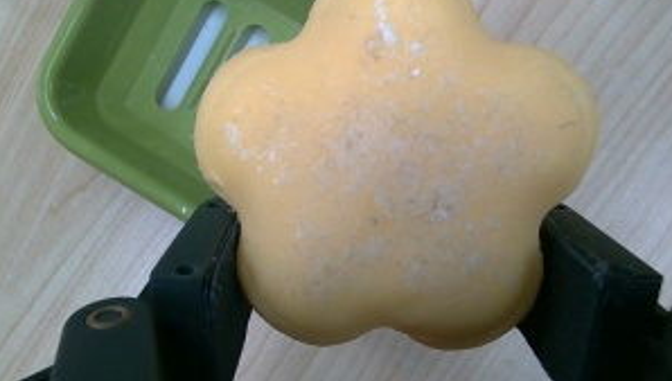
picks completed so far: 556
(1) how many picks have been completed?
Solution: 556 picks have been completed so far.
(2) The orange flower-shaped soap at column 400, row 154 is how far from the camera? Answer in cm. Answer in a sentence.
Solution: The depth of the orange flower-shaped soap at column 400, row 154 is 6 cm.
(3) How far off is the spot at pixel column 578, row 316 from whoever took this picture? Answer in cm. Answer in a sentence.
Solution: Measured from the camera, the spot at pixel column 578, row 316 is 7 cm away.
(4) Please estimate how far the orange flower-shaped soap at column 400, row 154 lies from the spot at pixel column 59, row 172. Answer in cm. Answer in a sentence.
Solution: A straight line from the orange flower-shaped soap at column 400, row 154 to the spot at pixel column 59, row 172 would be 17 cm long.
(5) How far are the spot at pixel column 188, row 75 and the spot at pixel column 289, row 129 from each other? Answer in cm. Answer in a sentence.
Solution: The Euclidean distance from the spot at pixel column 188, row 75 to the spot at pixel column 289, row 129 measures 12 cm.
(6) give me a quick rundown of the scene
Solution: A yellow-orange flower-shaped object, which looks like a bar of soap, sits between two black gripper jaws. Behind it is a green dish with slots in its base, on a pale wood-look surface.
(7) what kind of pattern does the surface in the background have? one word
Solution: Woodgrain
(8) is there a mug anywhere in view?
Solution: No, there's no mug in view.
